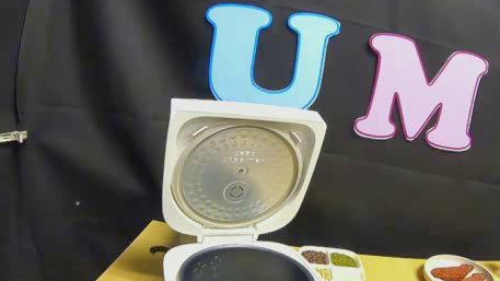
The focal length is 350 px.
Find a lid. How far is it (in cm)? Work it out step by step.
Pixel: (244, 145)
Endpoints: (165, 163), (310, 177)
Size in the image = √((310 − 165)² + (177 − 163)²) = 146 px
True size ≈ 23.0 cm
Depth = focal length × true size ÷ size in the image = 350 × 23.0 ÷ 146 = 55.1 cm
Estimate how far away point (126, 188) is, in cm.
92.7
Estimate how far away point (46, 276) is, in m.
0.934
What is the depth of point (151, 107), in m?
0.864
